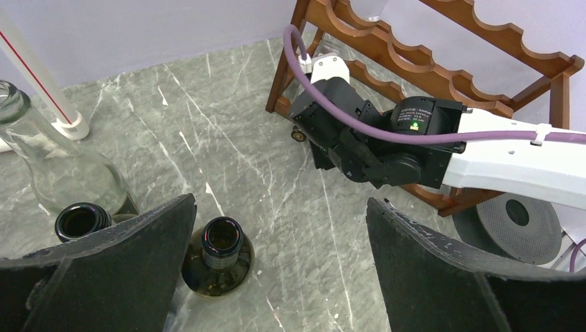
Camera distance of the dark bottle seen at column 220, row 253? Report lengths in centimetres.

20.7 centimetres.

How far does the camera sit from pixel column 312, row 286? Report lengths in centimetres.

48.9 centimetres.

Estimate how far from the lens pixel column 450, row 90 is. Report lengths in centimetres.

40.0 centimetres.

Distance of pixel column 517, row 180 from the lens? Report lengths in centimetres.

24.6 centimetres.

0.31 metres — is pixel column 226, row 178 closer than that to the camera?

Nope.

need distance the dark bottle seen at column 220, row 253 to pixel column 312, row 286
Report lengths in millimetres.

324 millimetres.

